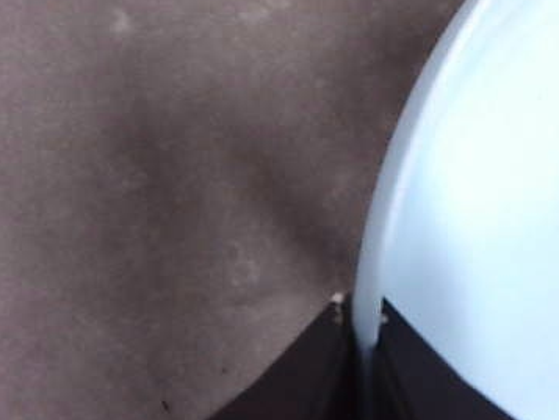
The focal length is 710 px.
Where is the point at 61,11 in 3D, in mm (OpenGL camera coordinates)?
(-116, 106, -393)

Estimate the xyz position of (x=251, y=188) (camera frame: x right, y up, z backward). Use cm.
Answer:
(-1.4, 1.1, -36.1)

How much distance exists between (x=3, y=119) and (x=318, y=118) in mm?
158

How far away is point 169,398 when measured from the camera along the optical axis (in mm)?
332

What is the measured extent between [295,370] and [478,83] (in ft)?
0.257

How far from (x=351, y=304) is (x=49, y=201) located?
10.51 inches

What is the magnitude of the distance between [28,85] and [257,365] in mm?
185

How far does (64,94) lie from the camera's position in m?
0.378

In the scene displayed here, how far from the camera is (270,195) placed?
0.359 metres

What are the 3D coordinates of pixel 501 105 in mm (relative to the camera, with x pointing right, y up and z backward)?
(49, 23, -151)

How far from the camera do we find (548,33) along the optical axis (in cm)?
15.1

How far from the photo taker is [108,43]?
15.23 inches

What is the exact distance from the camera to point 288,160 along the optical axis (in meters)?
0.365

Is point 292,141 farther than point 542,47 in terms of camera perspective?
Yes

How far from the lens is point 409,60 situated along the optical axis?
0.381 m

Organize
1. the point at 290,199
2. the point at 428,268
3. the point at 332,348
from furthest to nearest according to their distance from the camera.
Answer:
the point at 290,199
the point at 428,268
the point at 332,348

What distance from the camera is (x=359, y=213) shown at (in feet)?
1.167

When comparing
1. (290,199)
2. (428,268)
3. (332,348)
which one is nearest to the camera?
(332,348)

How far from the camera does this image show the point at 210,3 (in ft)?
1.291

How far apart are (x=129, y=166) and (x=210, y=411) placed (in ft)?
0.412

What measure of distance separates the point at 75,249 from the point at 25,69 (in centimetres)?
10.2

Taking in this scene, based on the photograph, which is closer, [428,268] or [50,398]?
[428,268]

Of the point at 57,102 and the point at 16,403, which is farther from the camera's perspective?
the point at 57,102
